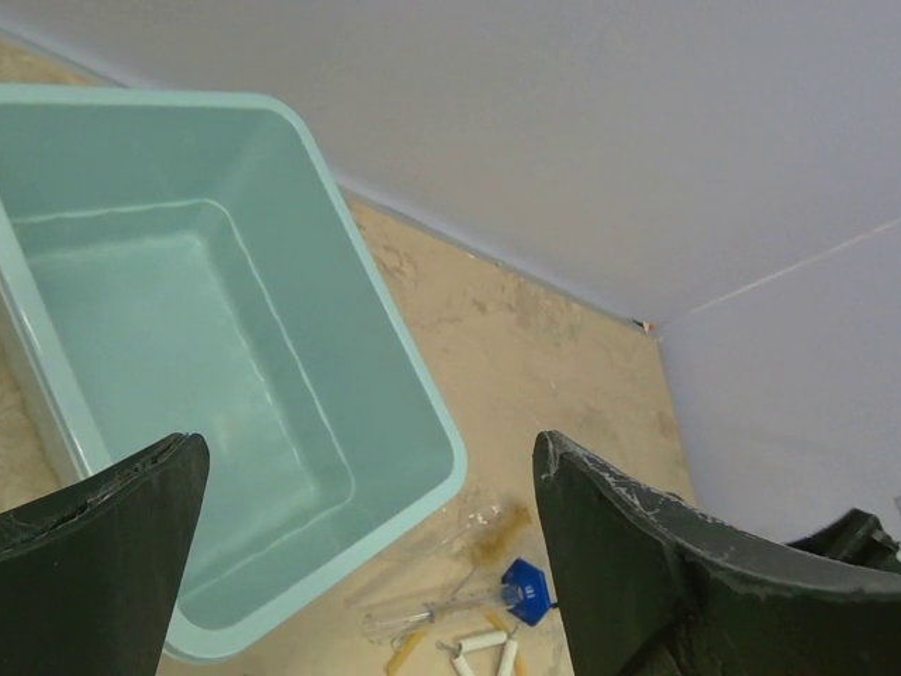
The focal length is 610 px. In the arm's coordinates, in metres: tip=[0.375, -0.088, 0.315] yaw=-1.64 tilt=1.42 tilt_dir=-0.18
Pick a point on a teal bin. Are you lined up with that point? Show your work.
Teal bin: at (193, 310)
Spot straight below the gripper: (72, 598)
Gap right in the image ≈ 0.030 m
Gap up in the image ≈ 0.212 m
Image right, in the arm's axes = (cos(yaw), sin(yaw)) = (cos(-1.64), sin(-1.64)) = (-0.069, -0.998)
Image up, in the arm's axes = (-sin(yaw), cos(yaw)) = (0.998, -0.069)
Move = gap right × image right + gap up × image up = 0.030 × (-0.069, -0.998) + 0.212 × (0.998, -0.069) = (0.210, -0.045) m
Target = tip + move = (0.375, -0.088) + (0.210, -0.045) = (0.585, -0.133) m
Distance to move = √(0.210² + (-0.045)²) = 0.215 m
Lined up (within 0.02 m)? 0.215 ≥ 0.02, so no
